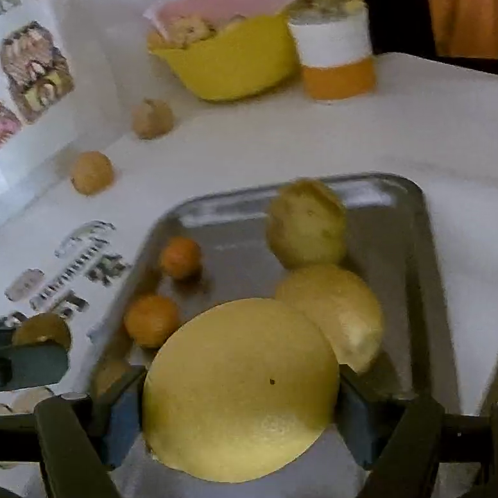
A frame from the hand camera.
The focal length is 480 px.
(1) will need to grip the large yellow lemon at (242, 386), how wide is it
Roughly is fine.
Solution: 0.05 m
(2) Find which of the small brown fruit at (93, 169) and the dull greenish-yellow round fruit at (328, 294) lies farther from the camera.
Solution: the small brown fruit
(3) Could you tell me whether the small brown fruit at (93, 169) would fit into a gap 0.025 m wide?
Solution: no
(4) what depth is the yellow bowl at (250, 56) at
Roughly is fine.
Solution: 0.49 m
